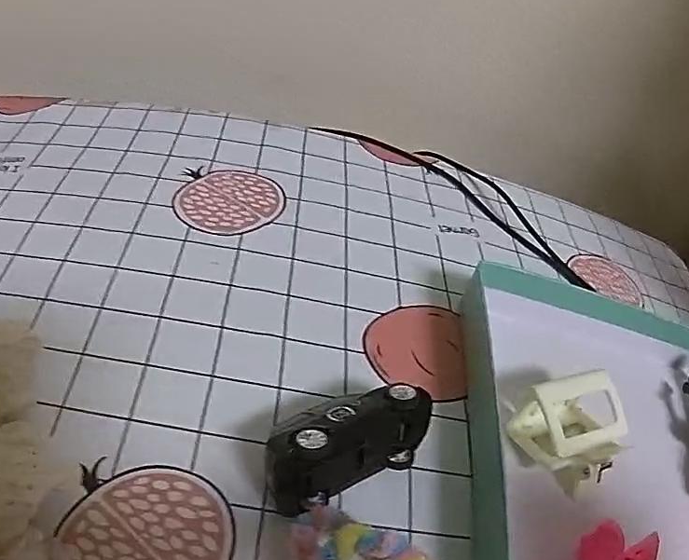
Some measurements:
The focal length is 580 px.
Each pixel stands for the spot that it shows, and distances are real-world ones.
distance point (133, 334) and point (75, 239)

approximately 7.8 centimeters

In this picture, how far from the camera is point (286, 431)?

approximately 19.2 centimeters

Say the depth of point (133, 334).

approximately 24.3 centimeters

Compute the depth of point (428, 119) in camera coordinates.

approximately 48.8 centimeters

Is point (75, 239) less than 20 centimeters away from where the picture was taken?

nope

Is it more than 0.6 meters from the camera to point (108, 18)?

nope

